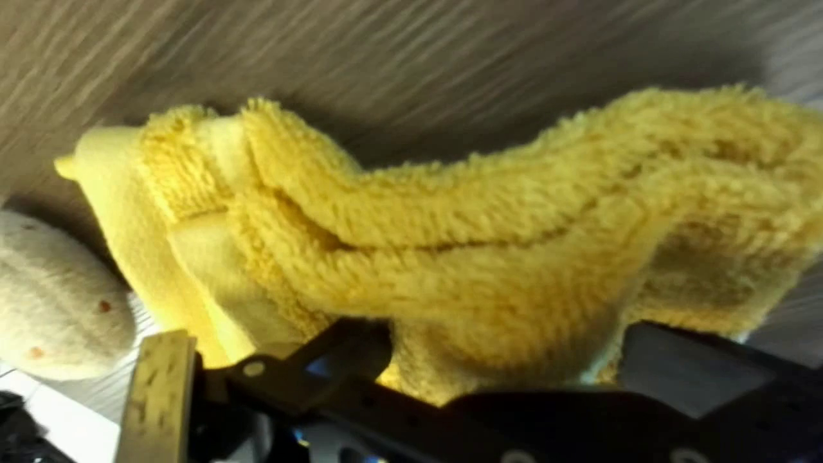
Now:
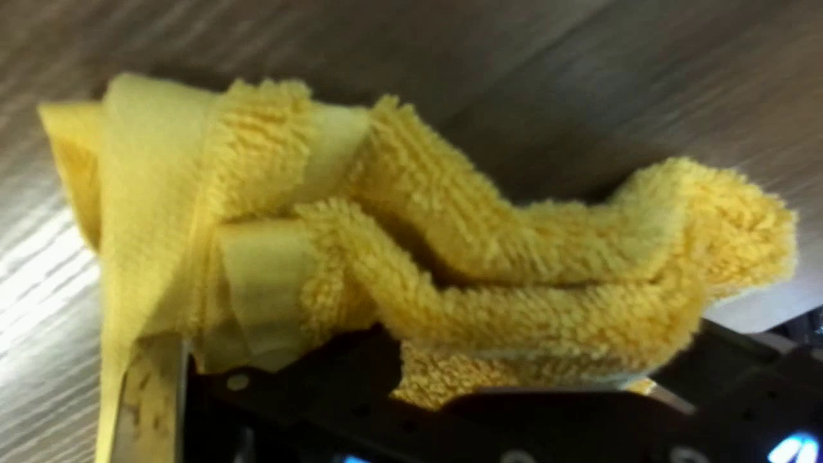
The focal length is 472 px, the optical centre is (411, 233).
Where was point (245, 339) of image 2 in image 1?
moved
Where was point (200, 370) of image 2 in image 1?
on the gripper
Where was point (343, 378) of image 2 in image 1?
on the gripper
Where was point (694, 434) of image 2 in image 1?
on the gripper
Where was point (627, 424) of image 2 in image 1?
on the gripper
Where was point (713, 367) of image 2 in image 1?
on the gripper
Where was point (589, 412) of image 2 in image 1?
on the gripper
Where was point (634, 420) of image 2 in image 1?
on the gripper
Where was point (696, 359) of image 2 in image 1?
on the gripper
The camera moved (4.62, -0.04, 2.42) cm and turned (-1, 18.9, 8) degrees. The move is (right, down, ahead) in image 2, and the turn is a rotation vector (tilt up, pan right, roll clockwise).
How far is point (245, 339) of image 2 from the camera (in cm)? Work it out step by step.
Same point in image 1: it moved, so can't triangulate
Depth ≈ 10.8 cm
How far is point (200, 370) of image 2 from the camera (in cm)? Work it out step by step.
Same point in image 1: it moves with the camera, so can't triangulate
Depth ≈ 10.1 cm
